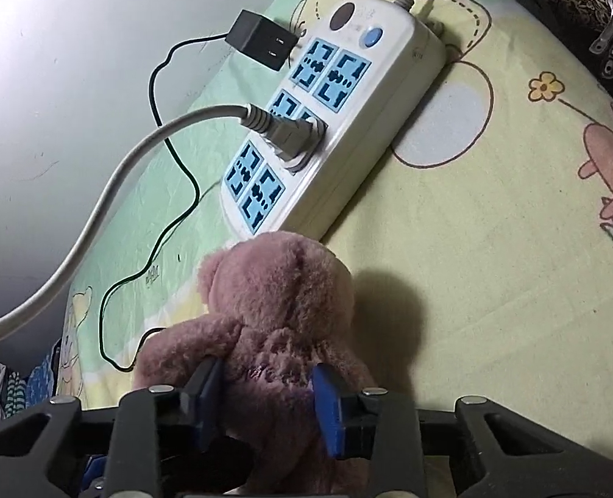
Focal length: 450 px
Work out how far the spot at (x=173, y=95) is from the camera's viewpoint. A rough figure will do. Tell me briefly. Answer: Approximately 21 inches.
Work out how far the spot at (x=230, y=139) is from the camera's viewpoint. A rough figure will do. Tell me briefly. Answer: Approximately 16 inches.
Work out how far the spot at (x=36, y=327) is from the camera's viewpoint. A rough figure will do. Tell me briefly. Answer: Approximately 35 inches.
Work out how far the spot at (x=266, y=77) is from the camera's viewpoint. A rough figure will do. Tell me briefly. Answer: Approximately 16 inches.
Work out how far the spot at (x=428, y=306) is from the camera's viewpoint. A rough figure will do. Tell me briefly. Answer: Approximately 8 inches.
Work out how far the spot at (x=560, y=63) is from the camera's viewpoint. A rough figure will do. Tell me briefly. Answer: Approximately 7 inches.
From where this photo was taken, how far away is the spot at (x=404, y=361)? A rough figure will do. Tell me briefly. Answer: The depth is 8 inches.
